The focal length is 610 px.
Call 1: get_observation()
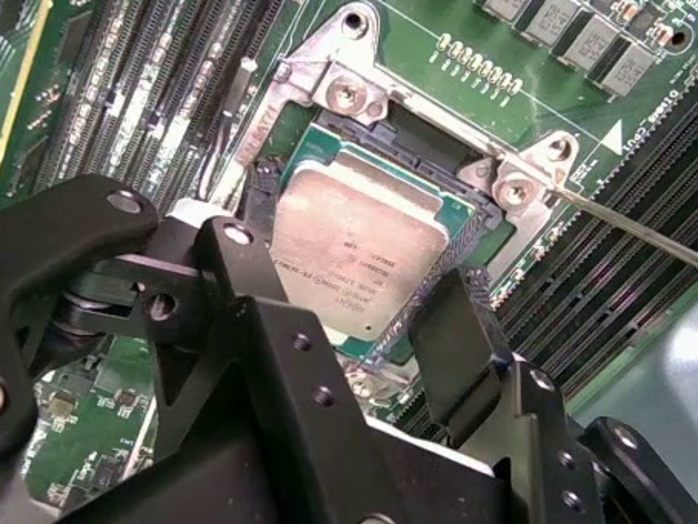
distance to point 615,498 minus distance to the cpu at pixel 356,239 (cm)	-3.6
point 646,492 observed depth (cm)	10.8
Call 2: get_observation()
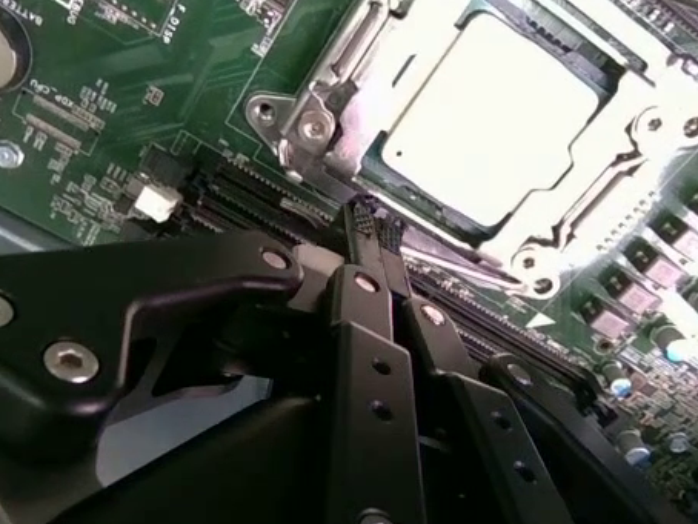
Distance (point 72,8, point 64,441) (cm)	11.4
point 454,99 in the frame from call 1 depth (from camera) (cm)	13.8
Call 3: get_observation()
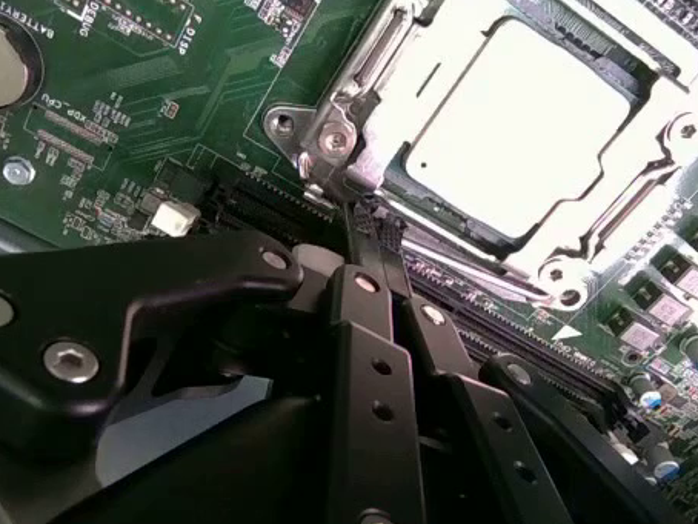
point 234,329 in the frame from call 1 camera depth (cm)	9.2
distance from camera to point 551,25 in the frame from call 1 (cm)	12.5
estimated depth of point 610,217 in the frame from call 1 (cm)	12.9
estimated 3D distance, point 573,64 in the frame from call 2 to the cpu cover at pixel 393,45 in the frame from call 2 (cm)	4.4
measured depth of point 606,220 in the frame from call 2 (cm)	16.9
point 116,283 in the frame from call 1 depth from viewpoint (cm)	10.2
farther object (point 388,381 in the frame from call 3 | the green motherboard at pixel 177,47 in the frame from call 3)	green motherboard at pixel 177,47 in the frame from call 3
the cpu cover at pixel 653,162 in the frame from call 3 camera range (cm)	15.5
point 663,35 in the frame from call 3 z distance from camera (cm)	14.2
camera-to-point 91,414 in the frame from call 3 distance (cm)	6.7
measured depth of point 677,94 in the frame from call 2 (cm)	15.3
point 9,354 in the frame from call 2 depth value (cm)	6.7
